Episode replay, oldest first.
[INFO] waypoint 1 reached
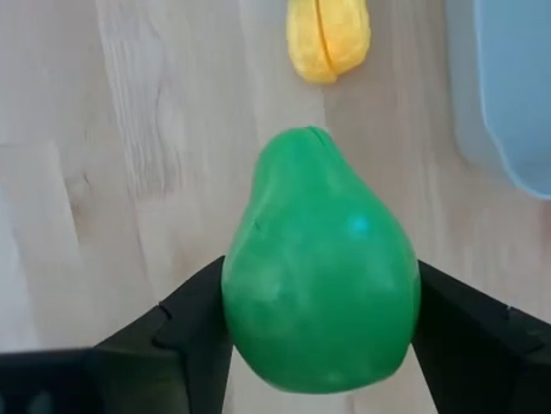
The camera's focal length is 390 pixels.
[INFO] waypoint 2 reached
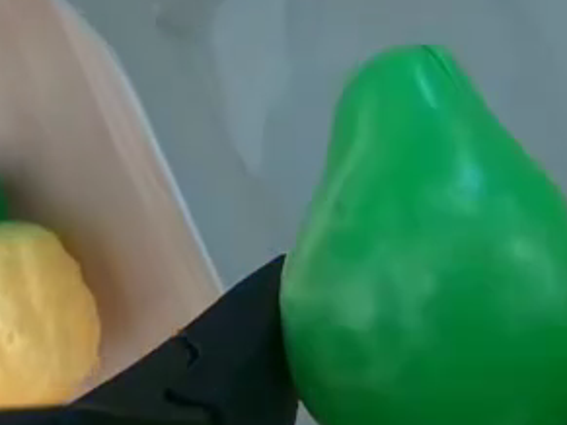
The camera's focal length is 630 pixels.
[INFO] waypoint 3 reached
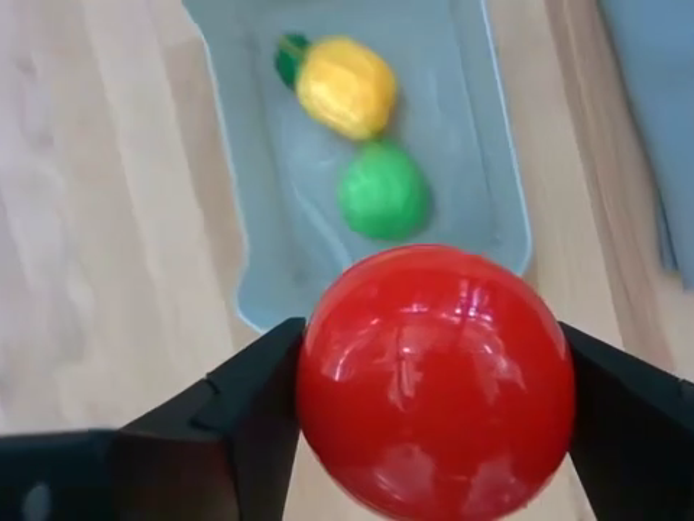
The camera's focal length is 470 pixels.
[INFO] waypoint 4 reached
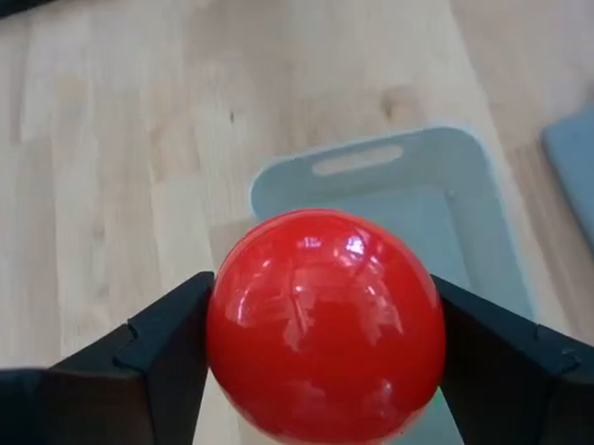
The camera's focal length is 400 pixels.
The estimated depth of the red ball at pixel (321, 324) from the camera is 2.9 inches.
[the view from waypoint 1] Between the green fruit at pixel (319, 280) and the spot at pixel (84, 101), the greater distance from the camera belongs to the spot at pixel (84, 101).
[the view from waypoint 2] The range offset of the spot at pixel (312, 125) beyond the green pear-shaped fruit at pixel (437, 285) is 4.9 inches.
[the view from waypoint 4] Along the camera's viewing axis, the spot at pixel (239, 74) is 13.8 inches out.
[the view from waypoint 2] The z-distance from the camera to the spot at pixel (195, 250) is 8.1 inches.
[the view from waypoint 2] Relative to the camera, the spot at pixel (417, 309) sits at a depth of 2.8 inches.
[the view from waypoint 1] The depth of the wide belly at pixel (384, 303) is 2.9 inches.
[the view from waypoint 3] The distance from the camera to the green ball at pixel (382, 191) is 9.3 inches.
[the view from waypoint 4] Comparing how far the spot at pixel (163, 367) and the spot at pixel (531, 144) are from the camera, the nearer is the spot at pixel (163, 367).
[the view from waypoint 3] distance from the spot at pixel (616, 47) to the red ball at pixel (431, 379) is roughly 10.1 inches
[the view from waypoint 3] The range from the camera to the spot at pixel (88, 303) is 13.2 inches.
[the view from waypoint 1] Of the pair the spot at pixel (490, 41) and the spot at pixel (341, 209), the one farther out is the spot at pixel (490, 41).
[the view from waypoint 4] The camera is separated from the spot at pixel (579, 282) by 10.5 inches.
